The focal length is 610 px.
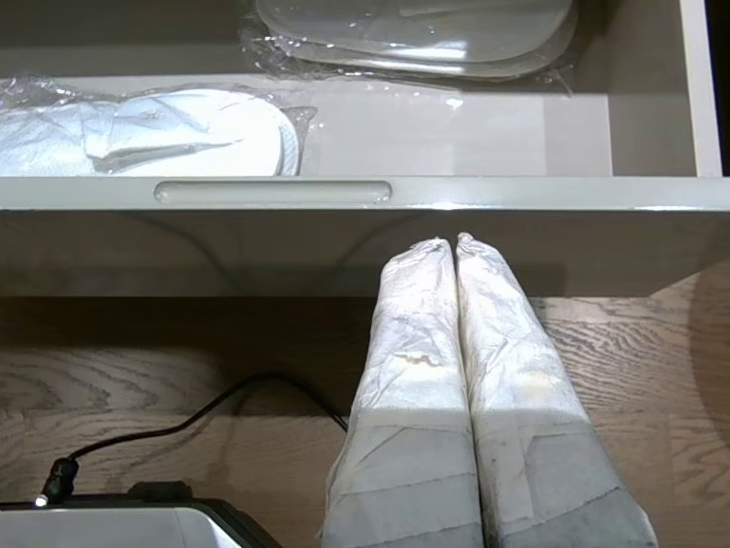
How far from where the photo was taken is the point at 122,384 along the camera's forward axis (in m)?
0.900

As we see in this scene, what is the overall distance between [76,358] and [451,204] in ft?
2.567

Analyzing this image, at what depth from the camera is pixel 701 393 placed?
0.829m

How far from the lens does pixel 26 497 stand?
87.3cm

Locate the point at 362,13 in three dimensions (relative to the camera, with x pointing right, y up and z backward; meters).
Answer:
(-0.002, 0.221, -0.530)

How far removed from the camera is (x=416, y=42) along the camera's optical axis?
0.521 meters

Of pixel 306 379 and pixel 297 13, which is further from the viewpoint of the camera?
pixel 306 379

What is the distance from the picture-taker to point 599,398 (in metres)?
0.839

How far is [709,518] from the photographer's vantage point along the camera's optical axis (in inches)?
31.20

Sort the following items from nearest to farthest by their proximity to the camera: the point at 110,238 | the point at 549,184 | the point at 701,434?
the point at 549,184 → the point at 110,238 → the point at 701,434

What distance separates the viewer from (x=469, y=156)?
529 millimetres

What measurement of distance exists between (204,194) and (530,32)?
0.332m

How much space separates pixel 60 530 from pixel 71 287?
0.281 meters

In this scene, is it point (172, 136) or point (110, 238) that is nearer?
point (110, 238)

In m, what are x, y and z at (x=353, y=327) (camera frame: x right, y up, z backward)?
(-0.016, -0.079, -0.893)

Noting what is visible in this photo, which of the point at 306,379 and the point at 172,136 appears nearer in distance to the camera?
the point at 172,136

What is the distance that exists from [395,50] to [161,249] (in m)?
0.268

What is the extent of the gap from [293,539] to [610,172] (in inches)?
24.93

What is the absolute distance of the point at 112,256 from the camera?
0.409m

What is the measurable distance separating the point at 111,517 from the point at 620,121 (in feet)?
1.972

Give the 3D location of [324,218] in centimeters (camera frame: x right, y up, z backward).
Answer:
(-2.1, 2.9, -32.8)

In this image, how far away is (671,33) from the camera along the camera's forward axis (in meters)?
0.391

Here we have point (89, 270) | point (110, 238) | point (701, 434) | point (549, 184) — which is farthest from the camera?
point (701, 434)
